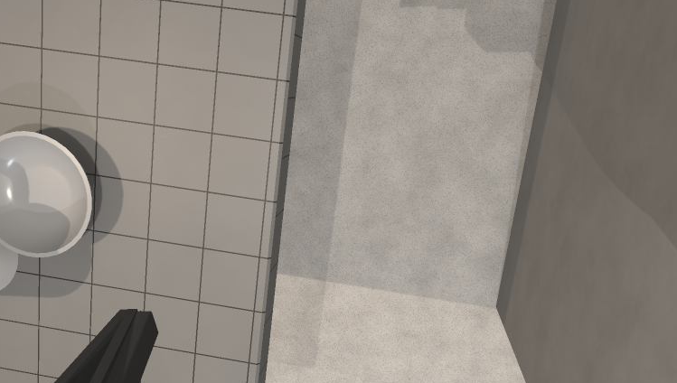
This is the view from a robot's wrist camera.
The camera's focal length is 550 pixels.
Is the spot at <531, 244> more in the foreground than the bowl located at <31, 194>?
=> no
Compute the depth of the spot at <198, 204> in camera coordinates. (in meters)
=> approximately 0.379 meters
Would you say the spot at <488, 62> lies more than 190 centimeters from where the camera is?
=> no
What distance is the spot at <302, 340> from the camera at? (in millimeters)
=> approximately 1053 millimeters
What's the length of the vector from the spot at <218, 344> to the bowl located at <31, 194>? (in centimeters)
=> approximately 16.8 centimeters
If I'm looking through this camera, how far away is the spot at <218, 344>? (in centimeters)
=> approximately 39.7 centimeters
